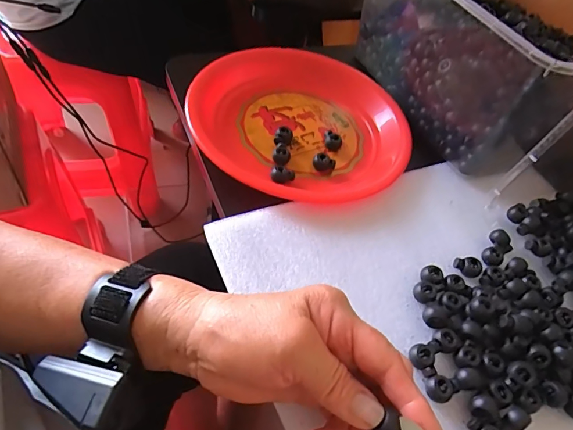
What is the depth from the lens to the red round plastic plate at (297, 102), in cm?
42.5
